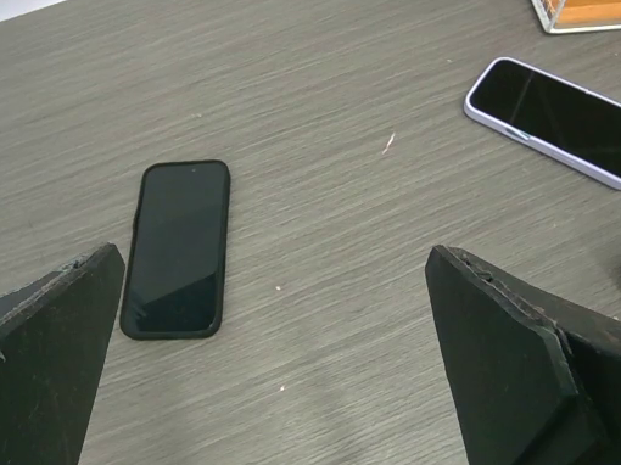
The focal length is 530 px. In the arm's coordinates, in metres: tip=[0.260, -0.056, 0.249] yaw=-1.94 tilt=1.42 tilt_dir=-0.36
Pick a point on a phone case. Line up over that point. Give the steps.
Phone case: pixel (620, 183)
Where the gripper would land: (319, 404)
Offset right in the image: about 0.240 m
Offset up in the image: about 0.156 m
Image right, in the arm's axes = (cos(yaw), sin(yaw)) = (cos(-1.94), sin(-1.94)) = (-0.361, -0.933)
Image up, in the arm's axes = (-sin(yaw), cos(yaw)) = (0.933, -0.361)
Move = offset right * image right + offset up * image up = 0.240 * (-0.361, -0.933) + 0.156 * (0.933, -0.361) = (0.059, -0.280) m
Target = tip + move = (0.260, -0.056) + (0.059, -0.280) = (0.319, -0.336) m
Distance to move = sqrt(0.059^2 + (-0.280)^2) = 0.286 m
Lined up to begin with (within 0.02 m)? 0.286 >= 0.02, so no
